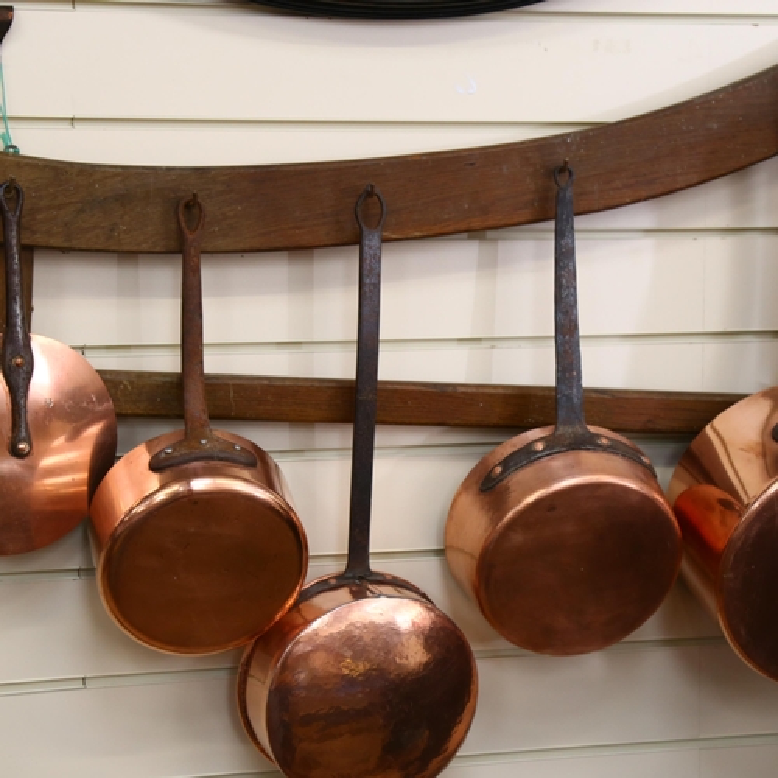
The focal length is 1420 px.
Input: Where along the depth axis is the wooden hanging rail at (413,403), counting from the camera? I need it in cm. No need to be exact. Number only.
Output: 113
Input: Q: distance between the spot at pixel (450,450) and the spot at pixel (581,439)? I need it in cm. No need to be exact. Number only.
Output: 12
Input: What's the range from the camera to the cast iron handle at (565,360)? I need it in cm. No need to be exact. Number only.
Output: 110
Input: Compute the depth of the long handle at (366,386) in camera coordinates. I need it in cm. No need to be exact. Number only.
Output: 109
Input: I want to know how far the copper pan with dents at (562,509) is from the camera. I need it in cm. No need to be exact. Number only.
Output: 111
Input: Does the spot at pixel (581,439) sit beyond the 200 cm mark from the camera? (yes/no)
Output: no
